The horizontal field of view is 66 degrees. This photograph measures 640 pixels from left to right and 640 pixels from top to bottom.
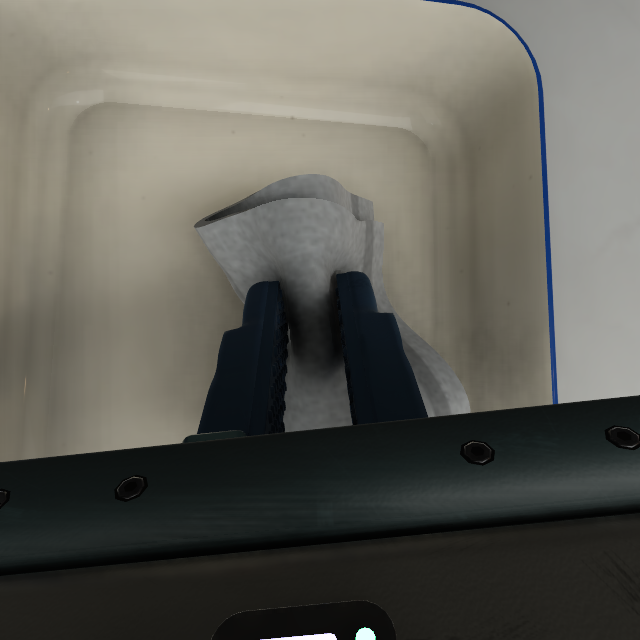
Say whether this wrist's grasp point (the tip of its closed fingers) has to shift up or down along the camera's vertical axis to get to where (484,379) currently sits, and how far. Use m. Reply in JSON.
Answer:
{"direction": "down", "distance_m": 0.032}

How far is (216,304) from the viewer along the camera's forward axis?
21.6 cm

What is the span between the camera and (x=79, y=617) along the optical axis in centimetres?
5.4

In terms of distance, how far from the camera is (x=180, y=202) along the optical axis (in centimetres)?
21.9

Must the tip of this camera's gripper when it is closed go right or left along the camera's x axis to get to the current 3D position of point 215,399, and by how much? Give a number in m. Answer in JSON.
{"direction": "left", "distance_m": 0.020}

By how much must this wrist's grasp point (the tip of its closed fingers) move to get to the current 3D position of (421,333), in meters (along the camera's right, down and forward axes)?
(0.051, 0.012, 0.065)

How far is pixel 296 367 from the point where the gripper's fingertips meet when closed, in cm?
2.5

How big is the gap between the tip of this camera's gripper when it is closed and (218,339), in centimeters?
6.7

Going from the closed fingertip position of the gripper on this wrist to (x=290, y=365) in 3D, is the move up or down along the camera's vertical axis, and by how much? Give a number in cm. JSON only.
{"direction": "down", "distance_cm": 2.0}

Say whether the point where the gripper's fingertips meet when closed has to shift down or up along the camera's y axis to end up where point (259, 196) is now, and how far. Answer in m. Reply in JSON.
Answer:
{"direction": "up", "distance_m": 0.034}

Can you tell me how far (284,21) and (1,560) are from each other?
0.202 m

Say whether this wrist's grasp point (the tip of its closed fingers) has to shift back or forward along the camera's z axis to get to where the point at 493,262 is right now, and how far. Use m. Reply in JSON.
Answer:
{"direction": "forward", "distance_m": 0.047}

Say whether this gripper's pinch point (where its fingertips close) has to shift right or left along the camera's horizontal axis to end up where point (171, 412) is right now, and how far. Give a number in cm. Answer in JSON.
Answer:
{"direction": "left", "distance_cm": 6.0}

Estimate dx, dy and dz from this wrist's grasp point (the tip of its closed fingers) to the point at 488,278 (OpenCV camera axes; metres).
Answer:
(0.077, -0.012, 0.049)

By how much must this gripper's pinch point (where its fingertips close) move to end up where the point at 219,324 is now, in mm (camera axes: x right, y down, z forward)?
(-41, 8, 52)

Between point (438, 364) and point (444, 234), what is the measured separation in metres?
0.085

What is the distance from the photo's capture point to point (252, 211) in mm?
153

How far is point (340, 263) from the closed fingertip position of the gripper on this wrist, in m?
0.016

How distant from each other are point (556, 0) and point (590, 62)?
3.9 cm

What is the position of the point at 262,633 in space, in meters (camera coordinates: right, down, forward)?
(-0.006, 0.032, 0.050)
